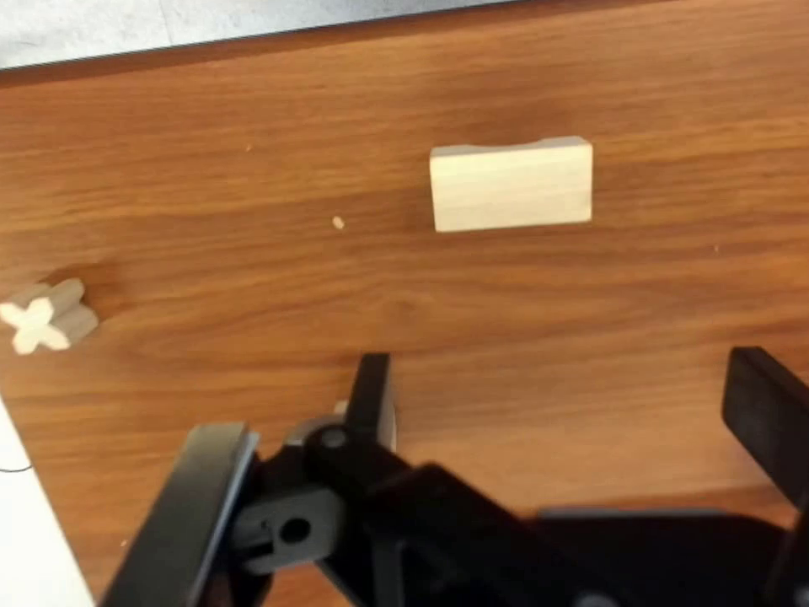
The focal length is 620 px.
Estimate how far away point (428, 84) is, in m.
0.256
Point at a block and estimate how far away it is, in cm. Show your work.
Location: (46, 313)
Endpoints: (34, 285), (61, 349)
Apparent span = sqrt((61 - 34)**2 + (349 - 285)**2) = 69 px
Actual span ~ 3.2 cm
Depth = focal length * actual span / apparent span = 620 * 3.2 / 69 = 28.8 cm
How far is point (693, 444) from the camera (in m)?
0.321
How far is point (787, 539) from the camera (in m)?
0.080
